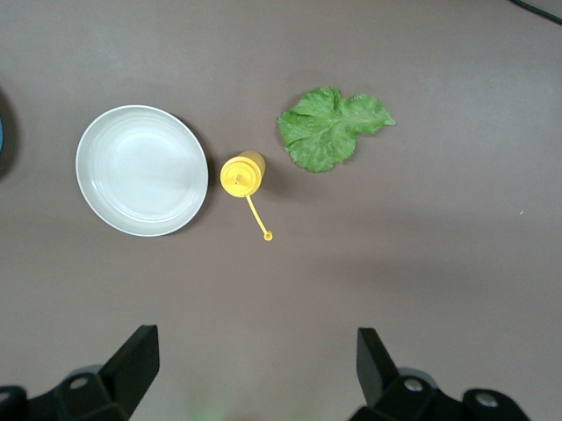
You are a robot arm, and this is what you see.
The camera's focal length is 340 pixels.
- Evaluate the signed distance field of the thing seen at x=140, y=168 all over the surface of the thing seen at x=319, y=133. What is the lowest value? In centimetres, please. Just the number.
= 12
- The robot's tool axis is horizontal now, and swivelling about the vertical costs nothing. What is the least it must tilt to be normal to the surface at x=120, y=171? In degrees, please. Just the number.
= 88
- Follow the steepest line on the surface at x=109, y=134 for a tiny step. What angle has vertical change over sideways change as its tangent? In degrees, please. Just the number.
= 23
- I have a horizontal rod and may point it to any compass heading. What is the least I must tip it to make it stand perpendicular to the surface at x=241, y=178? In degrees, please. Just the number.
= 86
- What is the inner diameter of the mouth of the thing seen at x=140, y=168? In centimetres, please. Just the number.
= 19
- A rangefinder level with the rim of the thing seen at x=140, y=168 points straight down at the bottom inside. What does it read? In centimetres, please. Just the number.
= 2
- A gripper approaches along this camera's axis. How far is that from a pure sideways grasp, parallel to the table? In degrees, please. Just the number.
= 76
